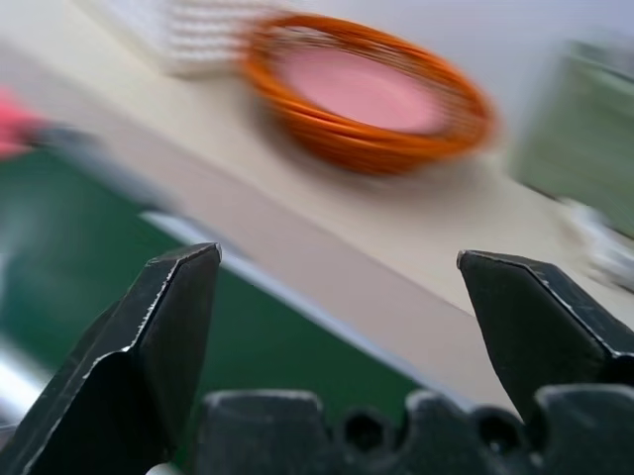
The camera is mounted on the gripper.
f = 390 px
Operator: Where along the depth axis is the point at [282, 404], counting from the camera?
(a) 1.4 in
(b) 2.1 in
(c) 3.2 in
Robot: b
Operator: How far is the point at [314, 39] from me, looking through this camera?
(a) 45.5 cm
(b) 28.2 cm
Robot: a
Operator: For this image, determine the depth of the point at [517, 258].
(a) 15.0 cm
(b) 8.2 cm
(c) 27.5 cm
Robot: b
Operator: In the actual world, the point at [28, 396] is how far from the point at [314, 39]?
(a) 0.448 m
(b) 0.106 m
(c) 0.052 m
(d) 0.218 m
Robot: a
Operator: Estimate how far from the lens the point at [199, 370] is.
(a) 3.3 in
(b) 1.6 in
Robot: a
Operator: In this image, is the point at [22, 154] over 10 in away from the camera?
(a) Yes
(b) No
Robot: b
